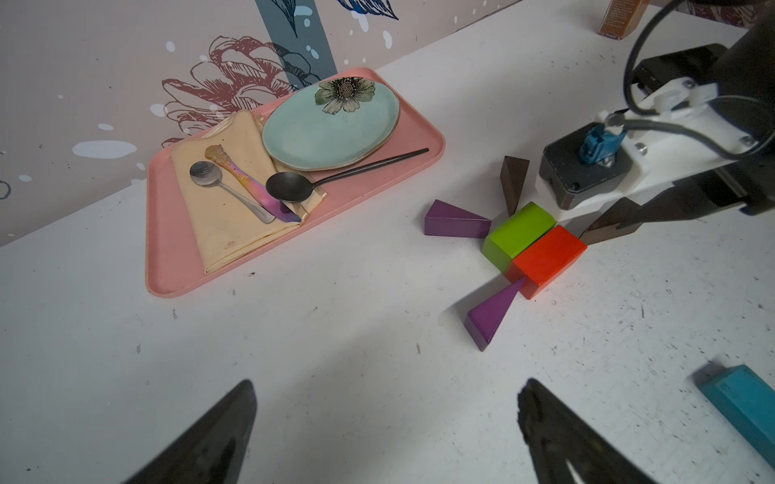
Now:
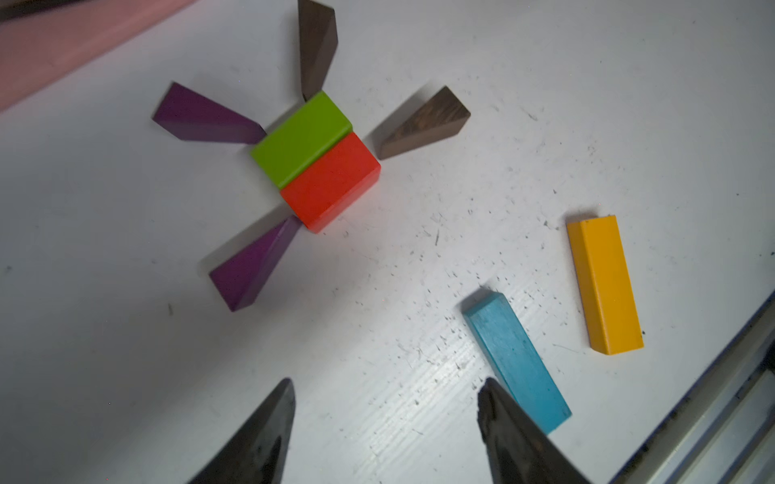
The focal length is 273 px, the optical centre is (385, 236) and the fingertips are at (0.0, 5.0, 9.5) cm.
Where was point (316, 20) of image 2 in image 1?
[519, 166]
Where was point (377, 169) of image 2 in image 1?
[584, 249]
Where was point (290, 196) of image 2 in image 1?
[521, 263]
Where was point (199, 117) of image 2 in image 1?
[451, 216]
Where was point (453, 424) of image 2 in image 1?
out of view
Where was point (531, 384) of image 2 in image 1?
out of view
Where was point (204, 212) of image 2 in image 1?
[442, 280]
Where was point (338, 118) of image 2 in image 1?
[547, 217]
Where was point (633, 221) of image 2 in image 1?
out of view
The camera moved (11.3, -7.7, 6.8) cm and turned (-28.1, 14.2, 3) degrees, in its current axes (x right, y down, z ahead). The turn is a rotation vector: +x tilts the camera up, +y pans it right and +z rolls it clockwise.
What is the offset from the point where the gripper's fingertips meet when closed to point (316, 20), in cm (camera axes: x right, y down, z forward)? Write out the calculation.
Same point in image 1: (519, 166)
Lens distortion: small
Without the rotation = (519, 166) rotated by (28.1, -14.2, -3) degrees = (460, -4)
Shift in x = 460 − 316 = 144 px
Pixels from centre = 460 − 385 = 75 px
Depth = (focal length × move right − pixels from centre × move ahead) ÷ shift = (273 × 11.3 − 75 × 6.8) ÷ 144 = (3084.9 − 510) ÷ 144 = 2574.9 ÷ 144 = 17.9 cm
Right of the camera ≈ -4.5 cm
Down from the camera ≈ -13.3 cm
From the fingertips = (right, down, depth) − fingertips = (-4.5, -13.3, 17.9) − (0.0, 5.0, 9.5) = (-4.5, -18.3, 8.4) cm
Would closing now pinch that exact spot? no
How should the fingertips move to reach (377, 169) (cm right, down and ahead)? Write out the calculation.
Same point in image 1: (584, 249)
Lens distortion: small
Without the rotation = (584, 249) rotated by (28.1, -14.2, -3) degrees = (505, 105)
Shift in x = 505 − 377 = 128 px
Pixels from centre = 505 − 385 = 120 px
Depth = (focal length × move right − pixels from centre × move ahead) ÷ shift = (273 × 11.3 − 120 × 6.8) ÷ 128 = (3084.9 − 816) ÷ 128 = 2268.9 ÷ 128 = 17.7 cm
Right of the camera ≈ -0.6 cm
Down from the camera ≈ -4.1 cm
From the fingertips = (right, down, depth) − fingertips = (-0.6, -4.1, 17.7) − (0.0, 5.0, 9.5) = (-0.6, -9.1, 8.2) cm
Would closing now pinch that exact spot? no
